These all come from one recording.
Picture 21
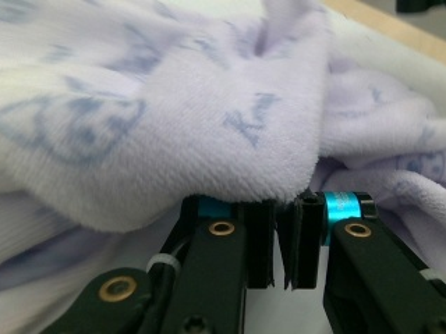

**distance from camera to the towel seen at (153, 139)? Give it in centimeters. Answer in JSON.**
{"estimate_cm": 7.7}

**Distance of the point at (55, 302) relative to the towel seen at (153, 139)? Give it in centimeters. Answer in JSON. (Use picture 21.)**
{"estimate_cm": 6.3}

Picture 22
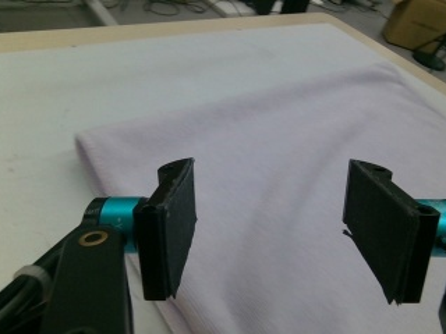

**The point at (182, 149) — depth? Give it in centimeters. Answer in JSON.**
{"estimate_cm": 22.2}

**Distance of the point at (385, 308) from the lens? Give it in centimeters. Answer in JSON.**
{"estimate_cm": 16.6}

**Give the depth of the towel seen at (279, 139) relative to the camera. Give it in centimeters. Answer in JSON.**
{"estimate_cm": 25.1}

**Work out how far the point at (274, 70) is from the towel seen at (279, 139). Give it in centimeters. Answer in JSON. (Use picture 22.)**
{"estimate_cm": 11.9}

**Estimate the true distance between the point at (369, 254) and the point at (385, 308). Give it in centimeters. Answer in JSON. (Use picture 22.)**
{"estimate_cm": 10.9}

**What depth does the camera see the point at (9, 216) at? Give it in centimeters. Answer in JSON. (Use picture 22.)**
{"estimate_cm": 16.5}

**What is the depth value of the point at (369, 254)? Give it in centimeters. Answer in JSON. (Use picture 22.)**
{"estimate_cm": 8.6}

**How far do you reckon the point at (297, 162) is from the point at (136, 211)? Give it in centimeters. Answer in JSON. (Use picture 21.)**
{"estimate_cm": 4.5}

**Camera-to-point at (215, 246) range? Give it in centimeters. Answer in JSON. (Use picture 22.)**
{"estimate_cm": 17.4}

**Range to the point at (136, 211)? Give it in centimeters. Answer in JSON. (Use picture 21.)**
{"estimate_cm": 8.2}

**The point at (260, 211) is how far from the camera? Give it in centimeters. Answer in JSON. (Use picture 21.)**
{"estimate_cm": 7.8}

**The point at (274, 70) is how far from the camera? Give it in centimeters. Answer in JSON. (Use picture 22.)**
{"estimate_cm": 33.3}

